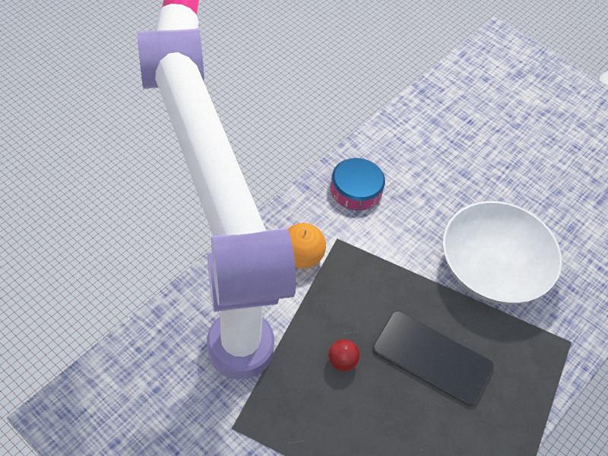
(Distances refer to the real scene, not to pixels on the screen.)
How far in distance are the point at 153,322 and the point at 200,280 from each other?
0.092m

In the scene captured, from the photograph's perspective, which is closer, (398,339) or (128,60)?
(398,339)

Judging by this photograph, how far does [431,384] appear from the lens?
1.083 m

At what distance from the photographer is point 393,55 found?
2.376 metres

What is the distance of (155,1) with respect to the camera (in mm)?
2426

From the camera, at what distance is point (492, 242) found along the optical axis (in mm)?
1223

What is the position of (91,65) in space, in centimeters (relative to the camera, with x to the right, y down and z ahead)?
(-60.8, -46.4, 225.4)

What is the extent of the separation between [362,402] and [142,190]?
44.49 inches

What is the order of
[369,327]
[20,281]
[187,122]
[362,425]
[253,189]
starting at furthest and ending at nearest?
[253,189] > [20,281] > [369,327] > [362,425] > [187,122]

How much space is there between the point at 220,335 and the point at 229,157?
302 millimetres

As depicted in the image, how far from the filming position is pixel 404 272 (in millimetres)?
1185

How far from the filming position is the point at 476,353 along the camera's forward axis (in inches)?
43.67

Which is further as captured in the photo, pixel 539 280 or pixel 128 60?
pixel 128 60

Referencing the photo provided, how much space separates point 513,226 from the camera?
1.216 metres

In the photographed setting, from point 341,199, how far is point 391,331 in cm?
23.1

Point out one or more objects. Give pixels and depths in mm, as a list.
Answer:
- ball [343, 355]: 1056 mm
- phone [433, 358]: 1100 mm

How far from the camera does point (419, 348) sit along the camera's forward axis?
110.7cm

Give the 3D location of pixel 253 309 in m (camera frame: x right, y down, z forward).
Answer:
(-0.061, 0.098, 0.948)
